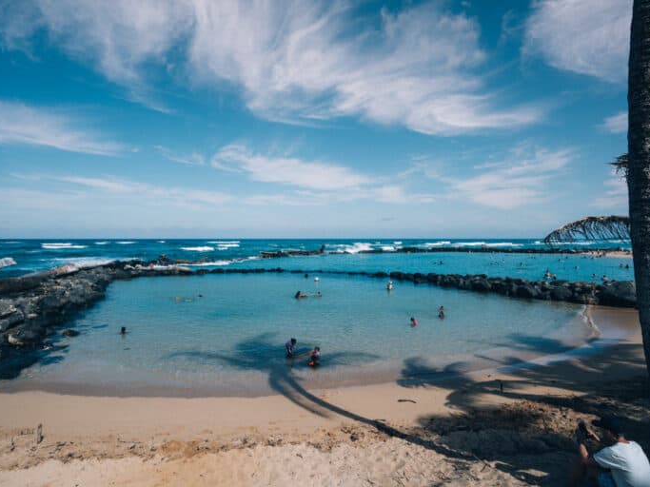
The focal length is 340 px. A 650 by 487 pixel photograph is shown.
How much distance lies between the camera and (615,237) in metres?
7.81

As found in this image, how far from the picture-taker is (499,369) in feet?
36.9

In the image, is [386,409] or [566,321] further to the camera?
[566,321]

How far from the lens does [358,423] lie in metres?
7.69

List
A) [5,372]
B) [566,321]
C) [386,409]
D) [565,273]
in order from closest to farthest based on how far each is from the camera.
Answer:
[386,409]
[5,372]
[566,321]
[565,273]

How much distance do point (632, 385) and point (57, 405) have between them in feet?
49.5

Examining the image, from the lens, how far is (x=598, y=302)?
74.6 feet

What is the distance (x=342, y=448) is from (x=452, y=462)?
6.53 feet

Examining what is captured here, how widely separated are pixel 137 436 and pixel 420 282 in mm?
31070

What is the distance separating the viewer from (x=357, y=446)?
6674mm

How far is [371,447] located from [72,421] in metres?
6.93

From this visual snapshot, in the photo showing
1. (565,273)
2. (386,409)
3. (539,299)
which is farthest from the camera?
(565,273)

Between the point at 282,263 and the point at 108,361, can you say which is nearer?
the point at 108,361

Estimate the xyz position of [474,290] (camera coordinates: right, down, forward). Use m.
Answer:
(12.69, 4.03, 29.42)

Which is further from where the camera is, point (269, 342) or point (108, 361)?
point (269, 342)

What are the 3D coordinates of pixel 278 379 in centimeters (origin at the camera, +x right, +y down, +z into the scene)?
(-147, 427, 1058)

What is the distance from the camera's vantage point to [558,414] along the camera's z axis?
25.1ft

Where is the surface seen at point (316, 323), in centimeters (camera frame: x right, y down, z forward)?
(-46, 418, 1763)

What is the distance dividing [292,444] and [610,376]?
380 inches

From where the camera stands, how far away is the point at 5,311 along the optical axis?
16.6 meters

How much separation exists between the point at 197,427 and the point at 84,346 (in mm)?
9691

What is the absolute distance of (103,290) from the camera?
2858 centimetres

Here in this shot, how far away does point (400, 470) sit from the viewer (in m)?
5.86
